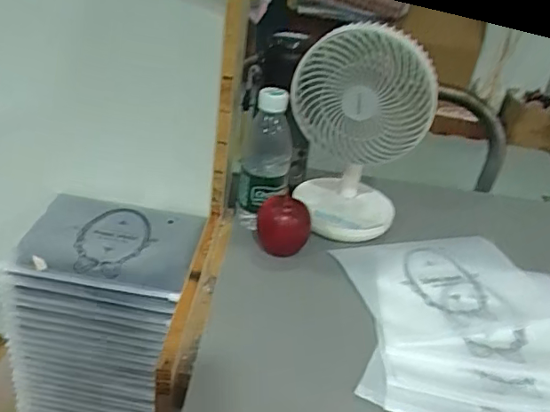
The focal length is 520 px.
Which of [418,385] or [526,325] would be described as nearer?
[418,385]

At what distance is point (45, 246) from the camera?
2.071ft

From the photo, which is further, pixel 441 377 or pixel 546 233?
pixel 546 233

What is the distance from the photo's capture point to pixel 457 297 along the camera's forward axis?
1.955ft

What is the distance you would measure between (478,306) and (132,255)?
408 mm

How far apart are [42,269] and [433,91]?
489mm

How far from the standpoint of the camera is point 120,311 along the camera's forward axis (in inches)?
24.45

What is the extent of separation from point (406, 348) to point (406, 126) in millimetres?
253

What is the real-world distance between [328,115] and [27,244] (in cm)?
40.7

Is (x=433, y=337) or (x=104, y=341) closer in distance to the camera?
(x=433, y=337)

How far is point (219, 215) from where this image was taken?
2.248ft

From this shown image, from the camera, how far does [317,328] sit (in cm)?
54.2

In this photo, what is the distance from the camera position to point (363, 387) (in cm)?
46.2

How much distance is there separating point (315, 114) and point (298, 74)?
0.056m

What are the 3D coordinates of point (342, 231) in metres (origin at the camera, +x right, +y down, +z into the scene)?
(0.085, 0.032, 0.662)

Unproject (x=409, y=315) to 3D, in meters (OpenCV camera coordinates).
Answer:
(0.140, 0.114, 0.546)

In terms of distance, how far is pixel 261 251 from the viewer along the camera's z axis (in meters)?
0.650

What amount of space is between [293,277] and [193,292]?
12.2cm

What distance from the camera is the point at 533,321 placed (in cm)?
57.0

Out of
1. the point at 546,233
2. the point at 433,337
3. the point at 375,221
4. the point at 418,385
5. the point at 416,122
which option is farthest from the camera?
the point at 546,233

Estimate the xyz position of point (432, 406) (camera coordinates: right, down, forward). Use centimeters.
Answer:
(13.5, 17.2, 45.1)

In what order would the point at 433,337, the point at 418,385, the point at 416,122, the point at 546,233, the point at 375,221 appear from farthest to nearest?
the point at 546,233 > the point at 375,221 > the point at 416,122 > the point at 433,337 > the point at 418,385

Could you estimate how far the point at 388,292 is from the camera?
1.883ft
